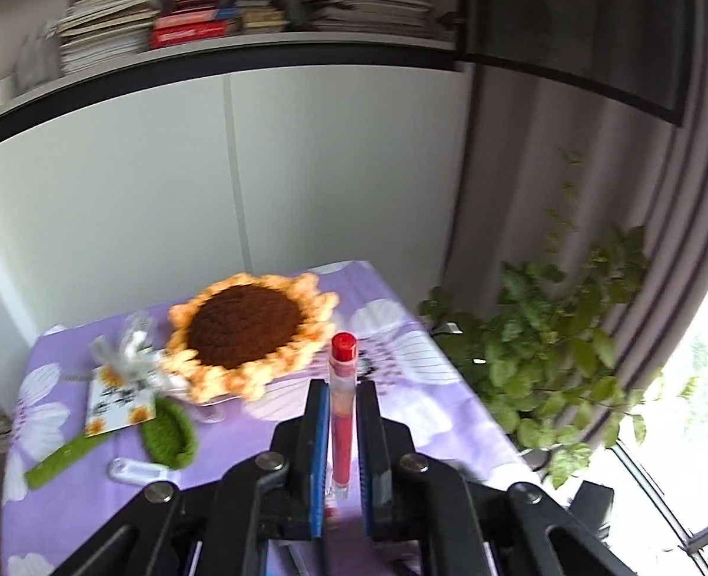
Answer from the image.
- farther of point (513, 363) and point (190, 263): point (190, 263)
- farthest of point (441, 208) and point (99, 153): point (441, 208)
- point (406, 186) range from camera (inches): 32.1
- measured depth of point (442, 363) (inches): 16.8
